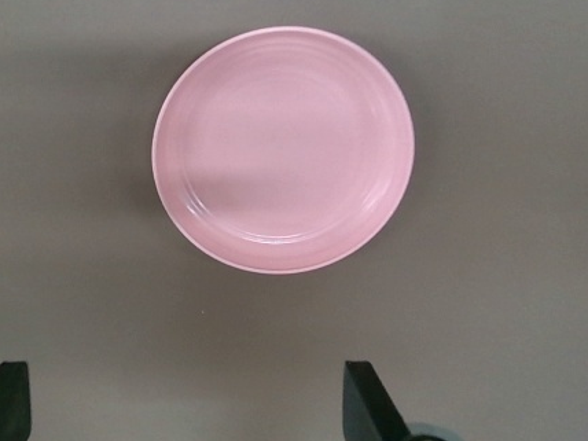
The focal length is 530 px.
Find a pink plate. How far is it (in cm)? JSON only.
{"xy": [282, 139], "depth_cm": 42.2}
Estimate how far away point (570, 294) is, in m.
0.478
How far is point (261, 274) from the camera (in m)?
0.469
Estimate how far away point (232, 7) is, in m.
0.390
